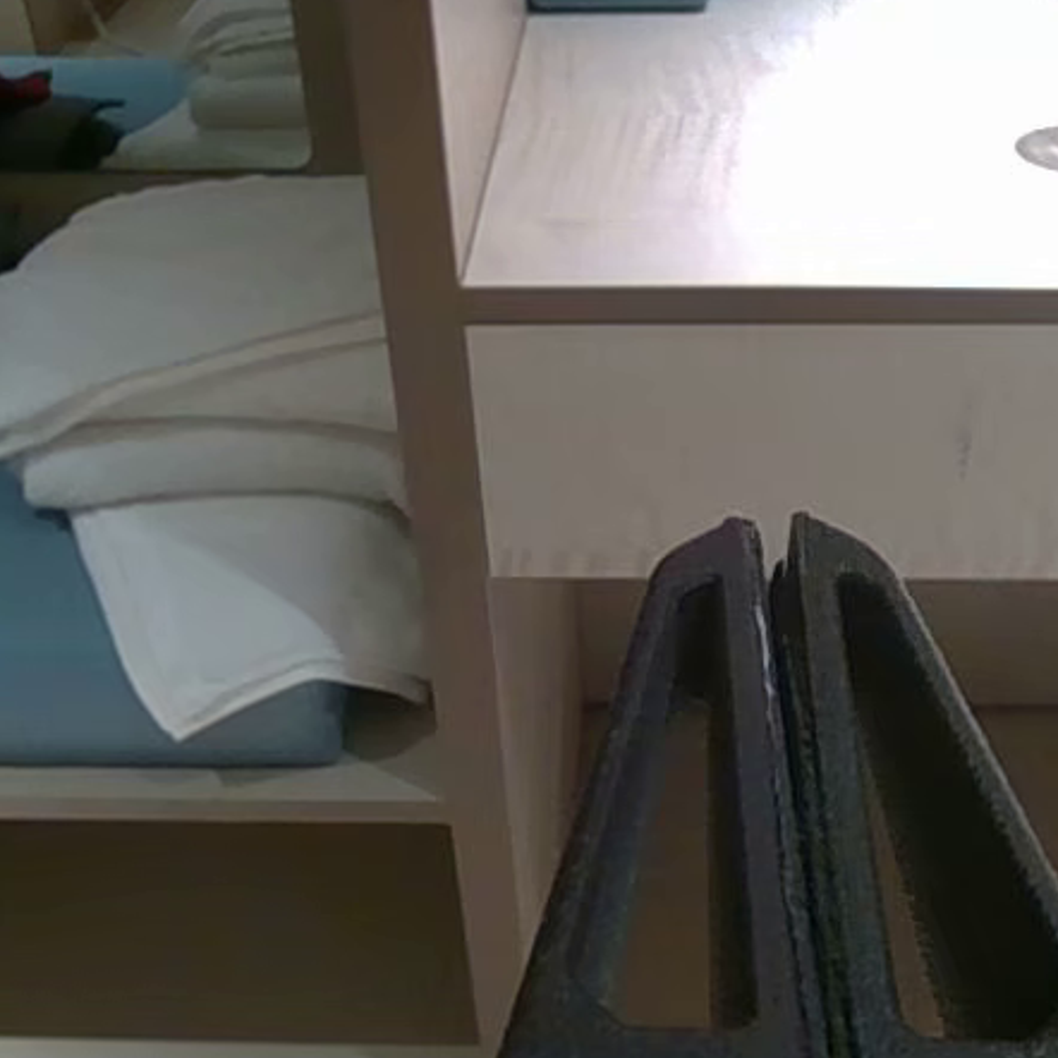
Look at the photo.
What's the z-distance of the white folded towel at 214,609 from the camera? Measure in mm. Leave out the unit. 892
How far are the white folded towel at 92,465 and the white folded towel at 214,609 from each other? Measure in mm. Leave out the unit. 121
